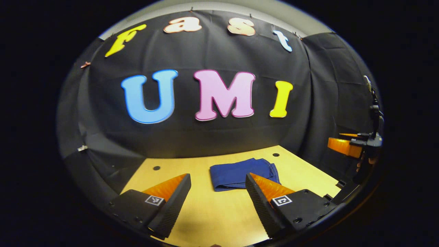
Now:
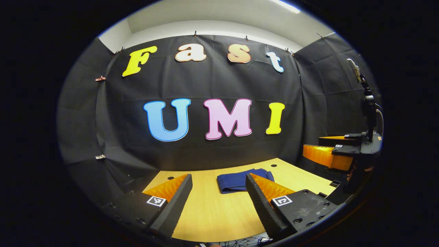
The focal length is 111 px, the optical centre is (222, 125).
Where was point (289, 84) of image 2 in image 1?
[298, 64]
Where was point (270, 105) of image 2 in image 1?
[277, 83]
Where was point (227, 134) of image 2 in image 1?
[224, 114]
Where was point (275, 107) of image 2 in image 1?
[283, 87]
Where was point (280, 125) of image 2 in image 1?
[286, 108]
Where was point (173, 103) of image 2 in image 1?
[155, 75]
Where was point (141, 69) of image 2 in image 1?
[125, 46]
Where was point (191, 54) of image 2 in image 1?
[183, 25]
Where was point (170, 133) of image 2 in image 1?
[152, 113]
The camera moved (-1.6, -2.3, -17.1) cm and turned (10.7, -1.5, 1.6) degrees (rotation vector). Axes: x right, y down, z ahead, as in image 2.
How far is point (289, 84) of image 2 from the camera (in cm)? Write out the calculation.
In image 1: (298, 64)
Lens distortion: too large to triangulate
Depth by eye ~ 94.3 cm
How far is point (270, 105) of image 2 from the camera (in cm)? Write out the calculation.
In image 1: (277, 83)
Lens distortion: too large to triangulate
Depth by eye ~ 87.9 cm
